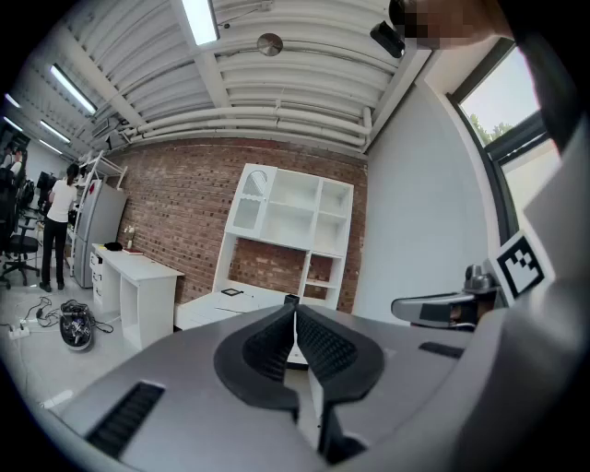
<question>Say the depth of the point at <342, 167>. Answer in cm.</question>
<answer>156.0 cm</answer>
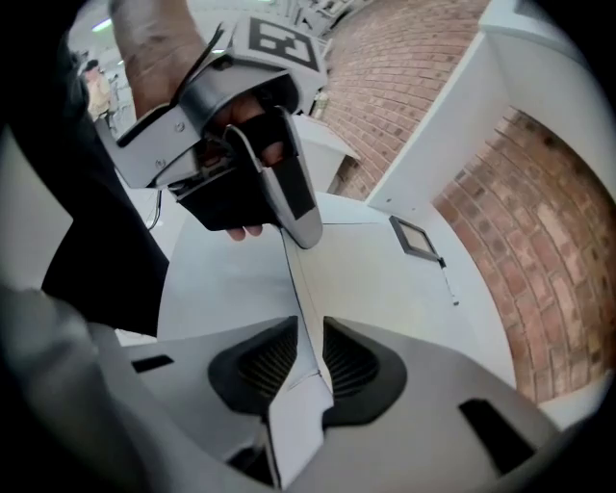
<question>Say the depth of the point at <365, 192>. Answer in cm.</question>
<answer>77.3 cm</answer>
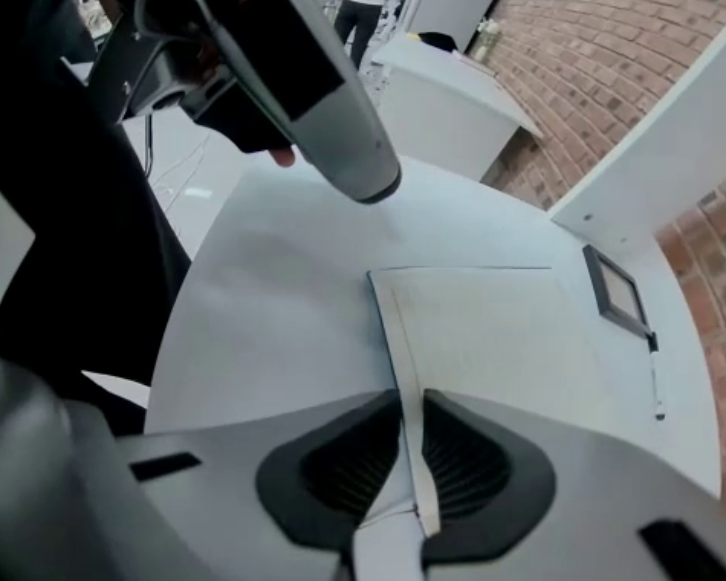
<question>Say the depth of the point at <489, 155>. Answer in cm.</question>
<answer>67.7 cm</answer>
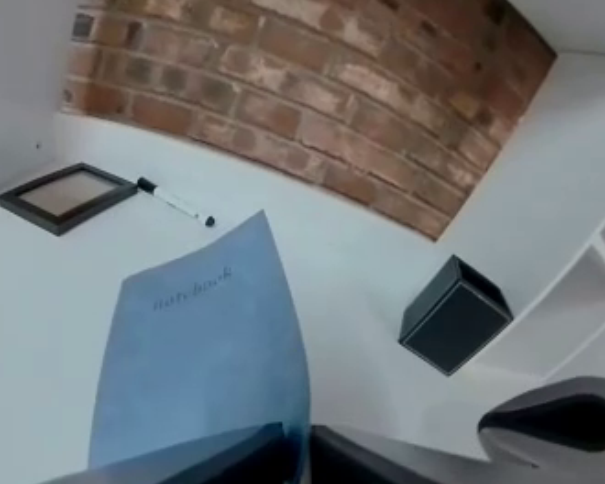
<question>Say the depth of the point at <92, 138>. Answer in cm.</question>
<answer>36.2 cm</answer>
